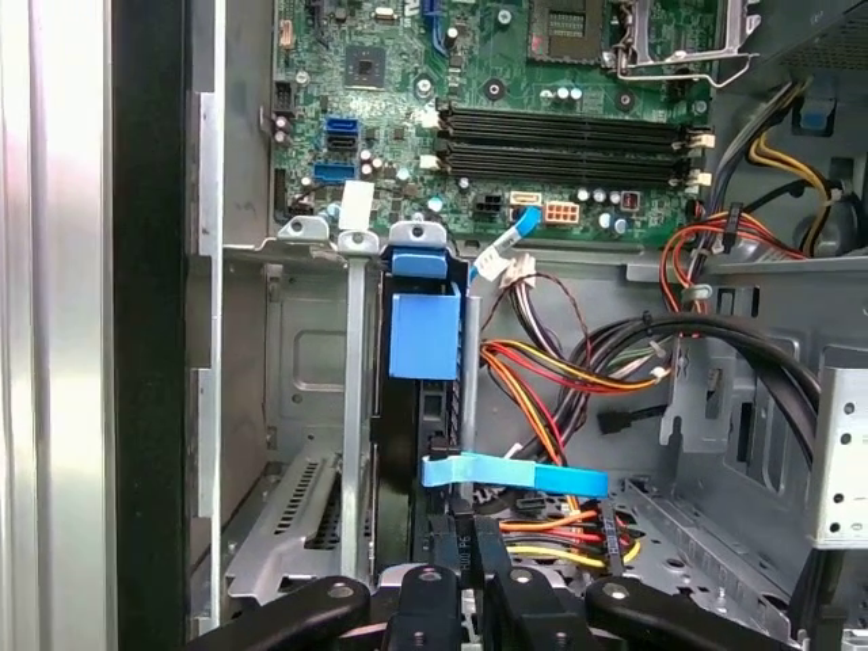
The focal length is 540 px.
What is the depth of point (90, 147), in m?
0.303
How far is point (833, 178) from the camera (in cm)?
32.0
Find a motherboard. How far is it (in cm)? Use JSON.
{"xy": [480, 109], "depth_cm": 29.4}
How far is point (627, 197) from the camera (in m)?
0.300
